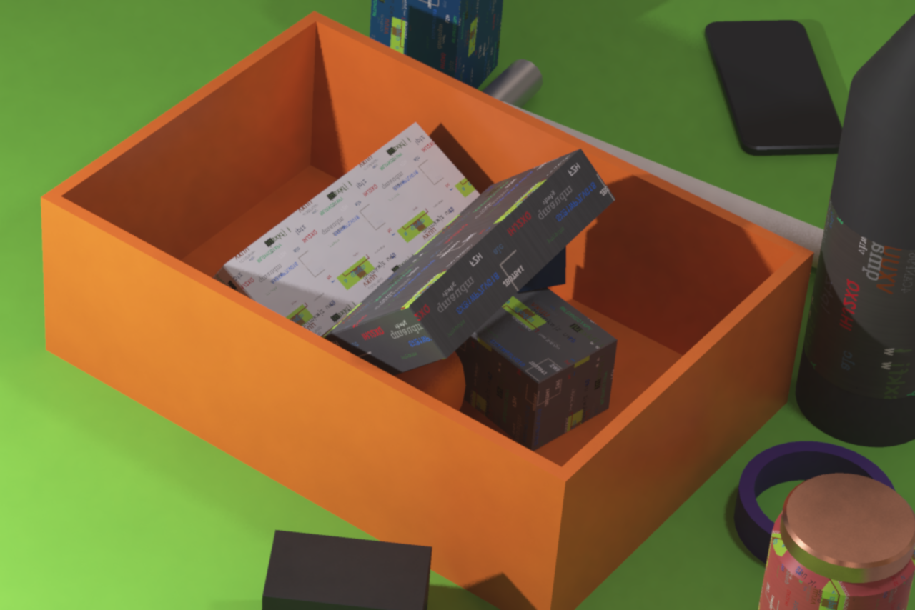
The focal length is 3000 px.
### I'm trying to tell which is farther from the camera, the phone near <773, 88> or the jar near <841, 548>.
Of the pair the phone near <773, 88> and the jar near <841, 548>, the one farther out is the phone.

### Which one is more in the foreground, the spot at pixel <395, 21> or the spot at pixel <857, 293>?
For the spot at pixel <395, 21> versus the spot at pixel <857, 293>, closer to the camera is the spot at pixel <857, 293>.

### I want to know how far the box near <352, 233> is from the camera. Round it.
The box near <352, 233> appears at a camera distance of 1.8 metres.

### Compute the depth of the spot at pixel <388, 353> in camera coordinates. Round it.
From the look of it, the spot at pixel <388, 353> is 1.7 metres from the camera.

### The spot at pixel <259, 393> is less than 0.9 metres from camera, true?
nope

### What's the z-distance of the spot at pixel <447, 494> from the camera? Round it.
From the look of it, the spot at pixel <447, 494> is 1.7 metres from the camera.

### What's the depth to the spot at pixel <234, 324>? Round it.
Seen from the camera, the spot at pixel <234, 324> lies at a depth of 1.7 metres.

